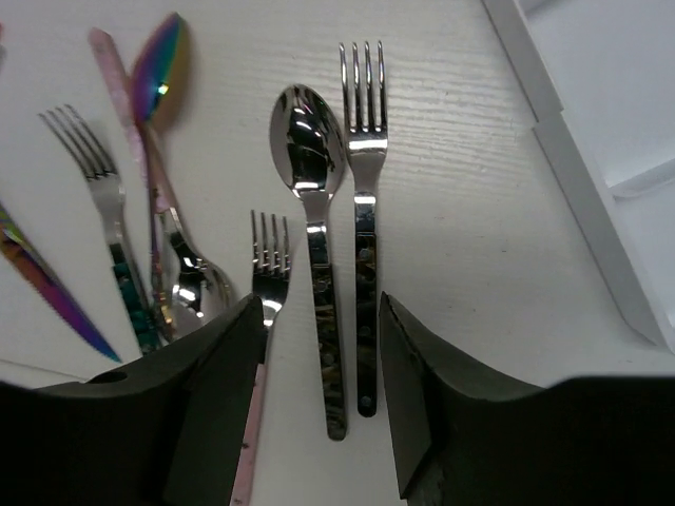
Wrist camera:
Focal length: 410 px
Prompt: Find the distance between the surface at 225,425 and the camera. (Unit: m) Reply in plain English.
Response: It's 0.102 m away.

Prompt: Is the distance from the camera to the surface at 490,201 smaller than the distance from the camera to the surface at 495,390? Return a boolean.
Response: false

Prompt: From this vantage point, how far off is the surface at 1,127? (Unit: m) Reply in plain English.
Response: It's roughly 0.273 m from the lens.

Prompt: Depth estimate for the surface at 632,306, please. (Unit: m) Reply in plain English.
Response: I'd estimate 0.207 m.

